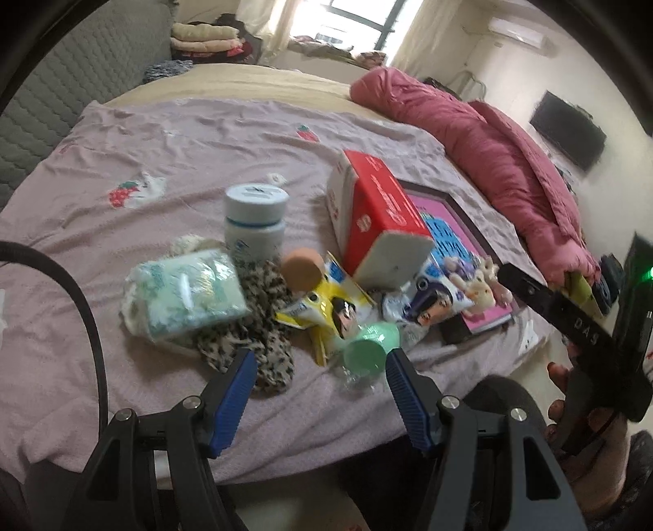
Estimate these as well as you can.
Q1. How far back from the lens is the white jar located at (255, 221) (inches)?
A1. Estimated at 6.7 inches.

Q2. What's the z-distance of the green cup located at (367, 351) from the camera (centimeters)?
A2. Estimated at 20.0 centimeters.

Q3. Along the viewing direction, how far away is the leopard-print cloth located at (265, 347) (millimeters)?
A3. It's roughly 183 millimeters from the lens.

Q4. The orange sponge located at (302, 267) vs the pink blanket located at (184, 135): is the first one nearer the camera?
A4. Yes

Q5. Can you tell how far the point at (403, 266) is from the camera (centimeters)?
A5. It's 26.5 centimeters away.

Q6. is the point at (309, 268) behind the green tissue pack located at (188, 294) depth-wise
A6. Yes

